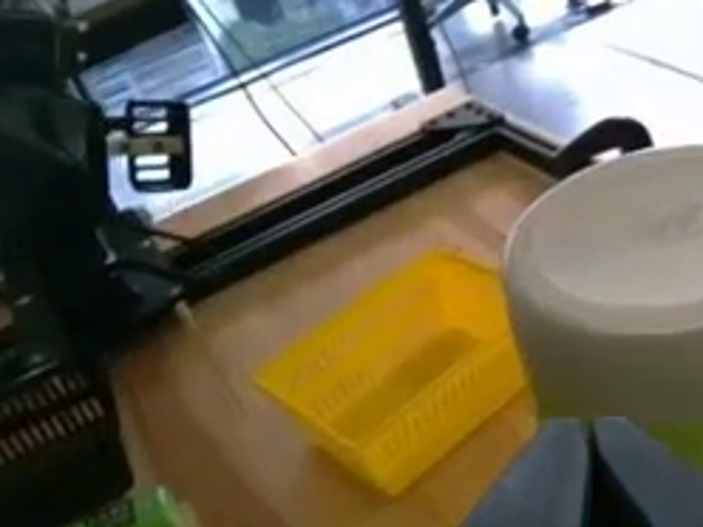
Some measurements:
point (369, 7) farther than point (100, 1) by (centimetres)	281.8
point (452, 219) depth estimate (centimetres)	75.2
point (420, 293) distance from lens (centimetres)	61.8
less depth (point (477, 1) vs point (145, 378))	point (145, 378)
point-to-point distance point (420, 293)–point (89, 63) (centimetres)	71.6
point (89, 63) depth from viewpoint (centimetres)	118.0
